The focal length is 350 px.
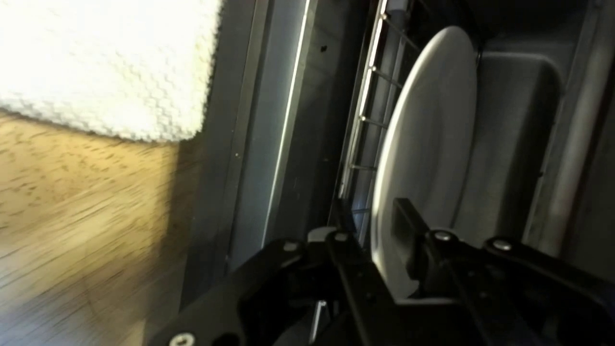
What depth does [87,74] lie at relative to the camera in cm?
13.5

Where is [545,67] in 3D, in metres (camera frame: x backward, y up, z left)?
(-0.301, 0.091, -0.201)

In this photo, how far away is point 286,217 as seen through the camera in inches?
10.18

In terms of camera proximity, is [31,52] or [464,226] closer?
[31,52]

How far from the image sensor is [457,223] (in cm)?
35.8

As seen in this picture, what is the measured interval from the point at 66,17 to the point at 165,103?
0.145 feet

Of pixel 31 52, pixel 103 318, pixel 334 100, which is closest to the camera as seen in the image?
pixel 31 52

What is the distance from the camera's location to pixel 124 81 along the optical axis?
0.145m

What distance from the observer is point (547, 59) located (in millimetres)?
299

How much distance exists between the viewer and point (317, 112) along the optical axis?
25.7 centimetres

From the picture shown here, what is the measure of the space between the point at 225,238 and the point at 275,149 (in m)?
0.059

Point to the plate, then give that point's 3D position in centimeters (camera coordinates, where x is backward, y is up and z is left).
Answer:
[427,144], at (-23.4, 2.0, -7.9)

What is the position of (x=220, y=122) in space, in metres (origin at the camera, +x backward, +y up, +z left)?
(-0.178, 0.027, 0.045)

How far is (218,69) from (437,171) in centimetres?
17.4

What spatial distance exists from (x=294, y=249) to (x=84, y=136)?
4.23 inches

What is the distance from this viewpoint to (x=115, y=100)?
0.144 meters

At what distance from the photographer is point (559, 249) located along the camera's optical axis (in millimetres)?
196

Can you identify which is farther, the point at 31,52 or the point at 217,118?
the point at 217,118
